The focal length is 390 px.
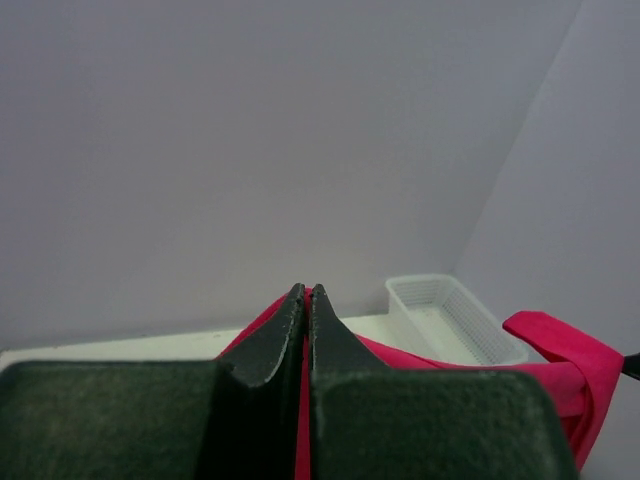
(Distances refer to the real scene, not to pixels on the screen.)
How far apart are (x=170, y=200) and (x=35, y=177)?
0.214 m

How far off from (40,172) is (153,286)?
30.7cm

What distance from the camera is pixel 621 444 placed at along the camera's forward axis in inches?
31.95

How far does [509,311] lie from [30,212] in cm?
109.7

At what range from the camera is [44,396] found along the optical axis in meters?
0.032

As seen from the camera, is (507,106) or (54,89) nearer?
(54,89)

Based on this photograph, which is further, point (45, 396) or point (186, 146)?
point (186, 146)

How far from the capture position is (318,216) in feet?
2.971

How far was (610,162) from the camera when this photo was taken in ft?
2.671

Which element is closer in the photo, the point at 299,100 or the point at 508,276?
the point at 299,100

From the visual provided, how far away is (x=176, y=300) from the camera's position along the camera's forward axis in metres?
0.880

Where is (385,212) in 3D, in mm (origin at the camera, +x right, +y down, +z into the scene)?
(147, -77, 976)

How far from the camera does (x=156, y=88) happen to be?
631 mm

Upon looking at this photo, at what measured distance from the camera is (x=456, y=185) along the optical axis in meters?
1.019

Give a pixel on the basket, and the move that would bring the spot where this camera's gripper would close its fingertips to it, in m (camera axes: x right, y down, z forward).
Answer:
(450, 320), offset (0.385, 0.210, 1.033)

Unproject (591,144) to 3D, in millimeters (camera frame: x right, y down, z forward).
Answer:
(581, -216, 844)

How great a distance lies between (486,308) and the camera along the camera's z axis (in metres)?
1.108

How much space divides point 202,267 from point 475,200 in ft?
2.433
